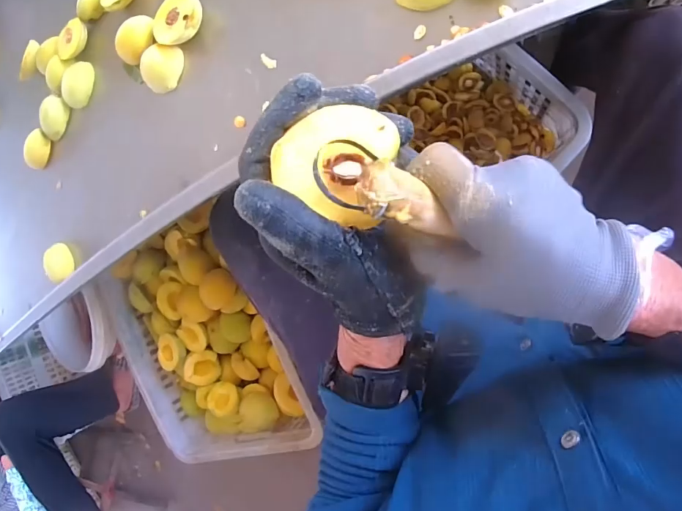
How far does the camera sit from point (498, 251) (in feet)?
0.63

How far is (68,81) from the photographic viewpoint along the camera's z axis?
53.6cm

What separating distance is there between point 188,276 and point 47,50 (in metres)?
0.45

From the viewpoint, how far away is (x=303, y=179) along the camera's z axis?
0.688ft

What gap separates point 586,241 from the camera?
0.631ft

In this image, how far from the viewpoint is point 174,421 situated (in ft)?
2.65

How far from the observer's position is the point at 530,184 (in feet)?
0.61

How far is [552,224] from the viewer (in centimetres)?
18.5

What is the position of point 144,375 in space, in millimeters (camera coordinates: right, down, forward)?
(-391, 229, 797)

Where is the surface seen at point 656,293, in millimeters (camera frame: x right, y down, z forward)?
(160, 23, 190)

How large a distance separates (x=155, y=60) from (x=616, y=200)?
53.3cm

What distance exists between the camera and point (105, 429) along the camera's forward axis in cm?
119.6

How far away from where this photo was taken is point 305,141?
0.679ft

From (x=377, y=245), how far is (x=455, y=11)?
30.4 cm

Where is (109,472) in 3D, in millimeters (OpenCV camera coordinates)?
(-772, 672, 1175)

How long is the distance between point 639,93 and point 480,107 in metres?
0.38
